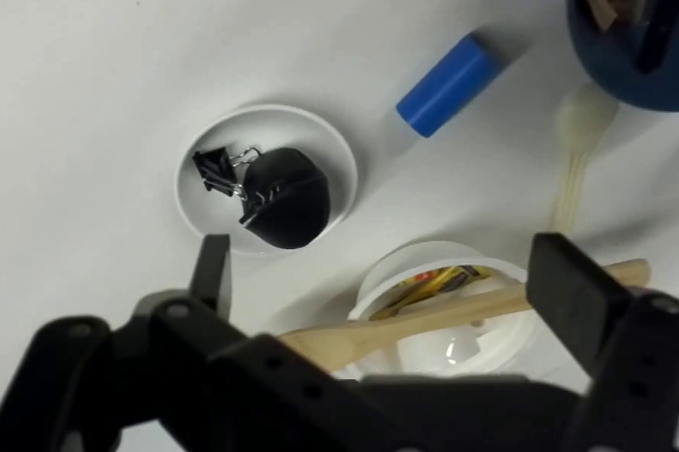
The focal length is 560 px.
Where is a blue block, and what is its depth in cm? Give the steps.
Position in the image: (447, 85)
Endpoints: (411, 125), (486, 50)
Size in pixels = sqrt((486 - 411)^2 + (125 - 50)^2) = 106 px
Actual size: about 5.9 cm
Distance = focal length * actual size / size in pixels = 560 * 5.9 / 106 = 31.2 cm
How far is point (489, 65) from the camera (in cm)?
32.1
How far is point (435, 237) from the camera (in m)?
0.434
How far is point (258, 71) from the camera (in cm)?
33.9
